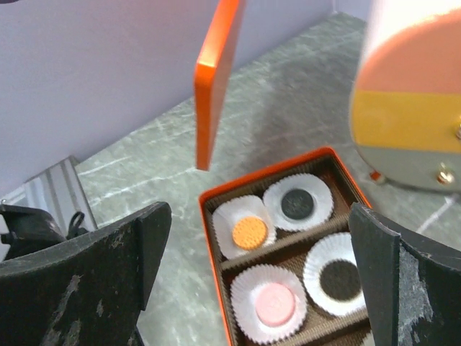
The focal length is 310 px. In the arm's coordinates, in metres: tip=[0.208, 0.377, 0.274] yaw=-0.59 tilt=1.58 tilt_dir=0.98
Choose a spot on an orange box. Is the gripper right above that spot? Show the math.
Orange box: pixel (325, 329)
Where the gripper would land: (309, 329)
Offset right in the image ≈ 0.016 m
Offset up in the image ≈ -0.001 m
Image right, in the arm's axes = (cos(yaw), sin(yaw)) = (cos(-0.59), sin(-0.59)) = (0.831, -0.556)
Image up, in the arm's axes = (-sin(yaw), cos(yaw)) = (0.556, 0.831)
Move = offset right × image right + offset up × image up = 0.016 × (0.831, -0.556) + (-0.001) × (0.556, 0.831) = (0.013, -0.010) m
New position = tip + move = (0.208, 0.377) + (0.013, -0.010) = (0.221, 0.367) m
Distance to move = √(0.013² + (-0.010)²) = 0.016 m
Lined up (within 0.02 m)? 0.016 < 0.02, so yes
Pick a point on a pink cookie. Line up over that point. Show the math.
Pink cookie: pixel (275, 303)
Where the gripper would land: (309, 329)
Offset right in the image ≈ -0.039 m
Offset up in the image ≈ 0.037 m
Image right, in the arm's axes = (cos(yaw), sin(yaw)) = (cos(-0.59), sin(-0.59)) = (0.831, -0.556)
Image up, in the arm's axes = (-sin(yaw), cos(yaw)) = (0.556, 0.831)
Move = offset right × image right + offset up × image up = -0.039 × (0.831, -0.556) + 0.037 × (0.556, 0.831) = (-0.012, 0.052) m
New position = tip + move = (0.208, 0.377) + (-0.012, 0.052) = (0.196, 0.429) m
Distance to move = √((-0.012)² + 0.052²) = 0.053 m
Lined up before the move (within 0.02 m)? 0.053 ≥ 0.02, so no
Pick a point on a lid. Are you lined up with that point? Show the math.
Lid: pixel (215, 58)
Where the gripper would land: (309, 329)
Offset right in the image ≈ -0.044 m
Offset up in the image ≈ 0.165 m
Image right, in the arm's axes = (cos(yaw), sin(yaw)) = (cos(-0.59), sin(-0.59)) = (0.831, -0.556)
Image up, in the arm's axes = (-sin(yaw), cos(yaw)) = (0.556, 0.831)
Move = offset right × image right + offset up × image up = -0.044 × (0.831, -0.556) + 0.165 × (0.556, 0.831) = (0.055, 0.162) m
New position = tip + move = (0.208, 0.377) + (0.055, 0.162) = (0.263, 0.539) m
Distance to move = √(0.055² + 0.162²) = 0.171 m
Lined up (within 0.02 m)? 0.171 ≥ 0.02, so no
